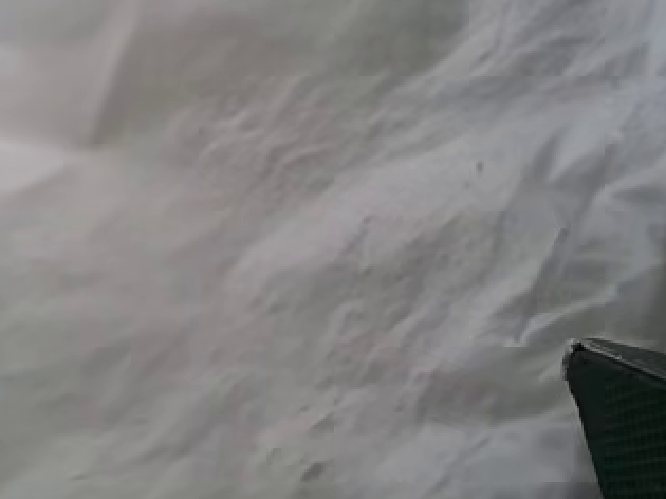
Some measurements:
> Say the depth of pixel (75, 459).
about 146 millimetres
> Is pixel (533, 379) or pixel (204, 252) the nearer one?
pixel (533, 379)
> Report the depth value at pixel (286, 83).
about 195 millimetres
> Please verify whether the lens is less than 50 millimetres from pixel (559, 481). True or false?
false
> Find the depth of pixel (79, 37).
about 232 millimetres
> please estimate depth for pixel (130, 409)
about 152 millimetres
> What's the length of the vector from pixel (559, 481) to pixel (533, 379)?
about 15 millimetres
